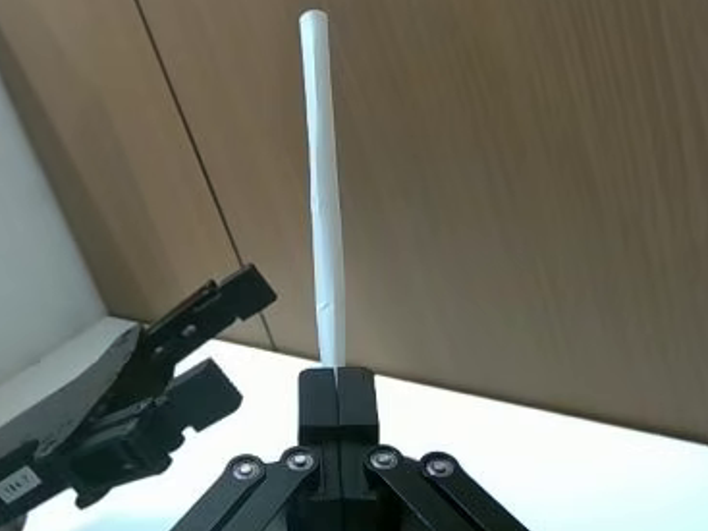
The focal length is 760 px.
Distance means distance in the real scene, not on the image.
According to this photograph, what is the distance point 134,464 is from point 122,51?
0.53 m

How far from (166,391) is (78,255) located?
790 mm

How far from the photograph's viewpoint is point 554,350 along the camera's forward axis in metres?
0.53

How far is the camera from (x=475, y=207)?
0.51 metres

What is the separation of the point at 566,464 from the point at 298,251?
0.28m

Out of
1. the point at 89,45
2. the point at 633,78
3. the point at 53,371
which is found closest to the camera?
the point at 633,78

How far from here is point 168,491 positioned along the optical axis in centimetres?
61.1

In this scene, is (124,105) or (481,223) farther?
(124,105)

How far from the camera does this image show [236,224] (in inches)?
27.96

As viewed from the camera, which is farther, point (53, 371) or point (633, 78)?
point (53, 371)

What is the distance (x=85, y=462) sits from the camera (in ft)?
0.85

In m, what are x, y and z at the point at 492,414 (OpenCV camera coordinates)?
(0.102, 0.109, 0.583)

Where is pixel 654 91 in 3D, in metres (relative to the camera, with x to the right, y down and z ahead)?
(0.152, -0.089, 0.393)

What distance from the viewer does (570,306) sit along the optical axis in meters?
0.50

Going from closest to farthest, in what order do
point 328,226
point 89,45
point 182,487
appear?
point 328,226 → point 182,487 → point 89,45

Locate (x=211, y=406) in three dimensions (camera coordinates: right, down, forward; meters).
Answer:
(-0.046, 0.045, 0.242)

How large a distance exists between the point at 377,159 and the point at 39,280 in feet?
1.89

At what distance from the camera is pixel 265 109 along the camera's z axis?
1.960ft

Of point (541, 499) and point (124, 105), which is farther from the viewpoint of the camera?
point (124, 105)

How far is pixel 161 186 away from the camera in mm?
763

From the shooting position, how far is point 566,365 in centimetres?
53.5

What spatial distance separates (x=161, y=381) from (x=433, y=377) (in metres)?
0.36

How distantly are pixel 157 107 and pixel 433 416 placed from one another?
372mm
